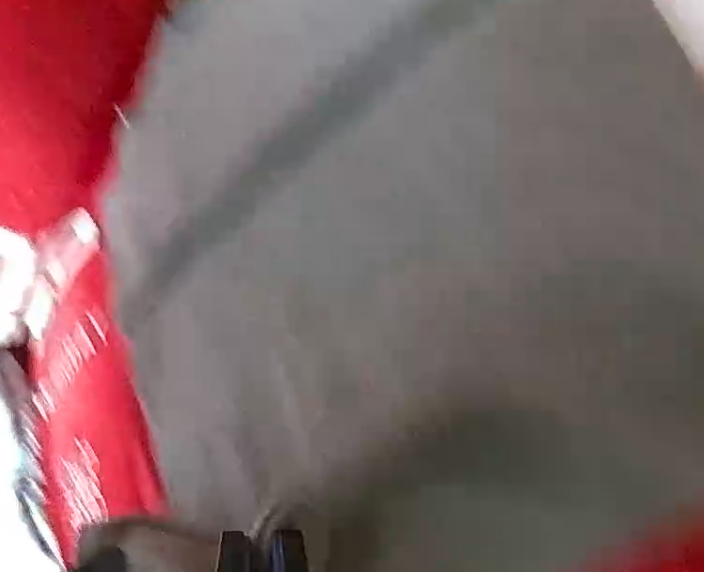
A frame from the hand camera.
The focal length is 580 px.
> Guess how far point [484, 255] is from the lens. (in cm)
The camera is separated from point [484, 255] by 18.9 cm.
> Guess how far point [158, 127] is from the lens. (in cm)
The camera is separated from point [158, 127] by 39.5 cm.
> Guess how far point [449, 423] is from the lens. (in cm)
The camera is separated from point [449, 423] by 20.2 cm.
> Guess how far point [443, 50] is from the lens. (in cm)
The camera is separated from point [443, 50] by 20.0 cm.
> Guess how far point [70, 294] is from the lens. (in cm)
The camera is separated from point [70, 294] by 70.5 cm.
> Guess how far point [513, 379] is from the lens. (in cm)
The camera is separated from point [513, 379] by 18.1 cm.
